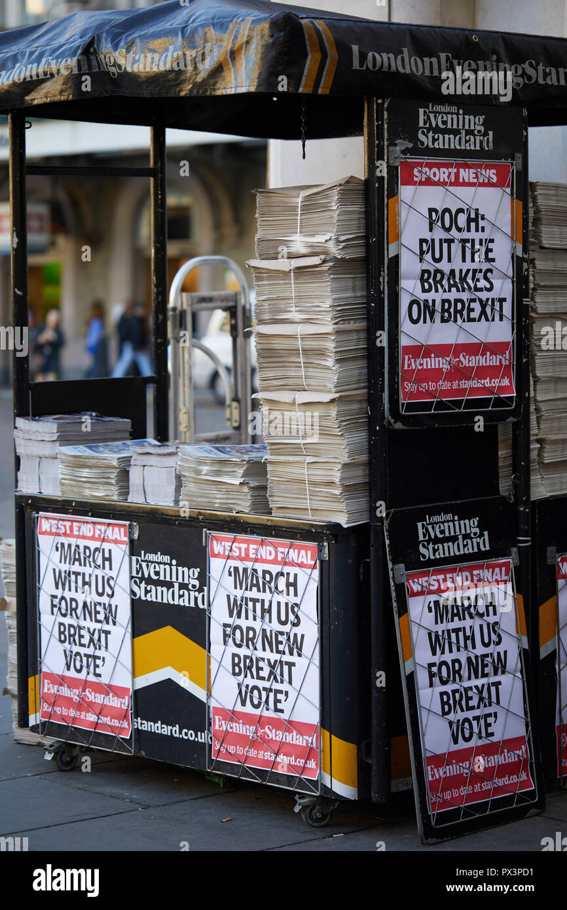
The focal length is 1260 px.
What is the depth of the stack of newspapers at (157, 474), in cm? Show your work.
Opposite edges: (153, 443), (153, 504)
True size: about 25.4 cm
Size in the image = 504 - 443 = 61 px
Depth = focal length * true size / size in the image = 1260 * 25.4 / 61 = 524.7 cm
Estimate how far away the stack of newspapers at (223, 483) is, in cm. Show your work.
Opposite edges: (177, 472), (267, 472)
True size: about 35.1 cm
Size in the image = 267 - 177 = 90 px
Depth = focal length * true size / size in the image = 1260 * 35.1 / 90 = 491.4 cm
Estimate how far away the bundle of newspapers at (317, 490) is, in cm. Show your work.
Opposite edges: (267, 487), (369, 494)
True size: about 37.2 cm
Size in the image = sqrt((369 - 267)^2 + (494 - 487)^2) = 102 px
Depth = focal length * true size / size in the image = 1260 * 37.2 / 102 = 459.5 cm
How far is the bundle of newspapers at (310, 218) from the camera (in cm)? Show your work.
Opposite edges: (255, 217), (365, 217)
True size: about 39.5 cm
Size in the image = 365 - 255 = 110 px
Depth = focal length * true size / size in the image = 1260 * 39.5 / 110 = 452.5 cm
